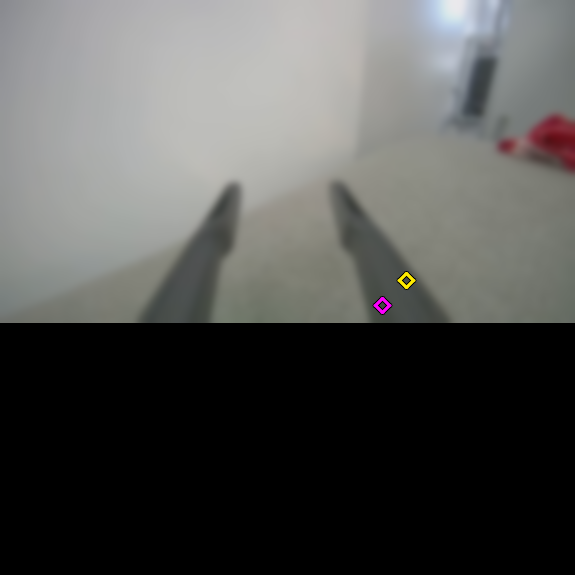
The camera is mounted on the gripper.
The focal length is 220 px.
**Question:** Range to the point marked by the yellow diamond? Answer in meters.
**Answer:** 0.058 meters

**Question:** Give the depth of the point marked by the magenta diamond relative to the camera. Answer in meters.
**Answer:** 0.058 meters

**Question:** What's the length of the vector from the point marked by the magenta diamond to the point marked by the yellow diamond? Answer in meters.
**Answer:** 0.009 meters

